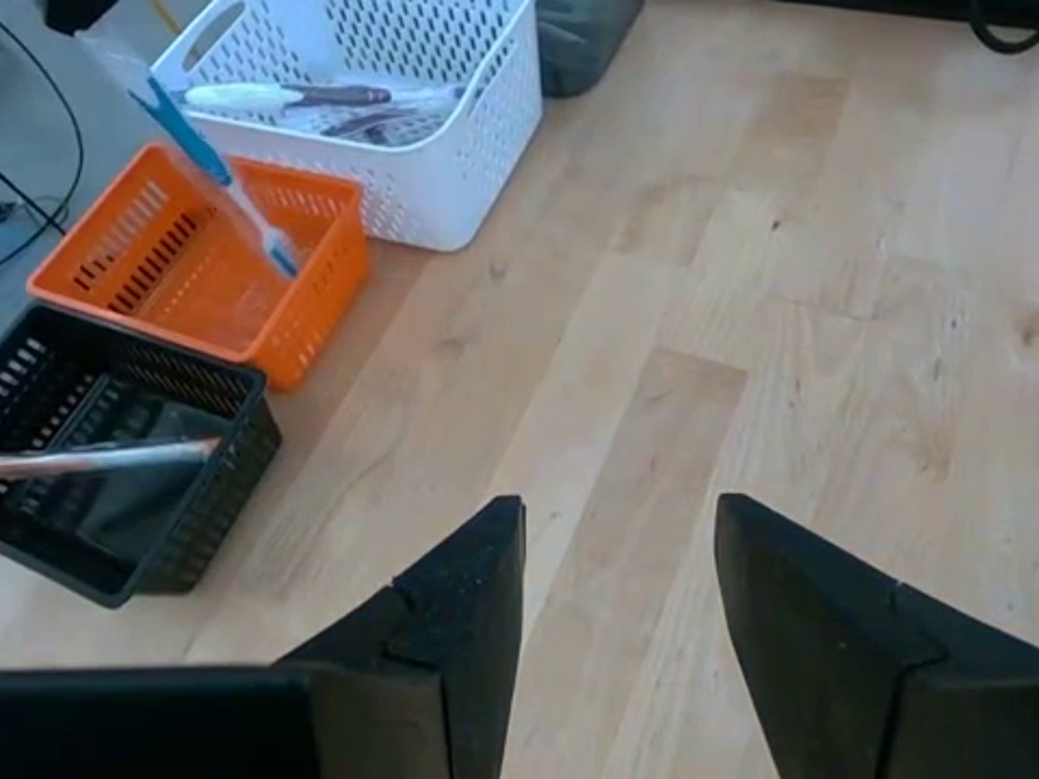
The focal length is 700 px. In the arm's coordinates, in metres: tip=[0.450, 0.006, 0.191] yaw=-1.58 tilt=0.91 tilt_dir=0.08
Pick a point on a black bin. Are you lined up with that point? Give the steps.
Black bin: at (76, 386)
Going straight down, the gripper lands at: (631, 704)
Offset right in the picture ≈ -0.287 m
Offset up in the picture ≈ 0.160 m
Picture right, in the arm's axes = (cos(yaw), sin(yaw)) = (cos(-1.58), sin(-1.58)) = (-0.009, -1.000)
Picture up, in the arm's axes = (-sin(yaw), cos(yaw)) = (1.000, -0.009)
Move = offset right × picture right + offset up × picture up = -0.287 × (-0.009, -1.000) + 0.160 × (1.000, -0.009) = (0.163, 0.286) m
Target = tip + move = (0.450, 0.006) + (0.163, 0.286) = (0.613, 0.292) m
Distance to move = √(0.163² + 0.286²) = 0.329 m
Lined up (within 0.02 m)? 0.329 ≥ 0.02, so no
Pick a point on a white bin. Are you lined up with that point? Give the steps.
White bin: at (446, 42)
Going straight down, the gripper lands at: (631, 704)
Offset right in the picture ≈ -0.091 m
Offset up in the picture ≈ 0.374 m
Picture right, in the arm's axes = (cos(yaw), sin(yaw)) = (cos(-1.58), sin(-1.58)) = (-0.009, -1.000)
Picture up, in the arm's axes = (-sin(yaw), cos(yaw)) = (1.000, -0.009)
Move = offset right × picture right + offset up × picture up = -0.091 × (-0.009, -1.000) + 0.374 × (1.000, -0.009) = (0.375, 0.088) m
Target = tip + move = (0.450, 0.006) + (0.375, 0.088) = (0.825, 0.094) m
Distance to move = √(0.375² + 0.088²) = 0.385 m
Lined up (within 0.02 m)? 0.385 ≥ 0.02, so no
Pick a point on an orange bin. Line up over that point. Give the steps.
Orange bin: at (152, 267)
Going straight down, the gripper lands at: (631, 704)
Offset right in the picture ≈ -0.268 m
Offset up in the picture ≈ 0.241 m
Picture right, in the arm's axes = (cos(yaw), sin(yaw)) = (cos(-1.58), sin(-1.58)) = (-0.009, -1.000)
Picture up, in the arm's axes = (-sin(yaw), cos(yaw)) = (1.000, -0.009)
Move = offset right × picture right + offset up × picture up = -0.268 × (-0.009, -1.000) + 0.241 × (1.000, -0.009) = (0.243, 0.266) m
Target = tip + move = (0.450, 0.006) + (0.243, 0.266) = (0.693, 0.272) m
Distance to move = √(0.243² + 0.266²) = 0.360 m
Lined up already (within 0.02 m)? 0.360 ≥ 0.02, so no
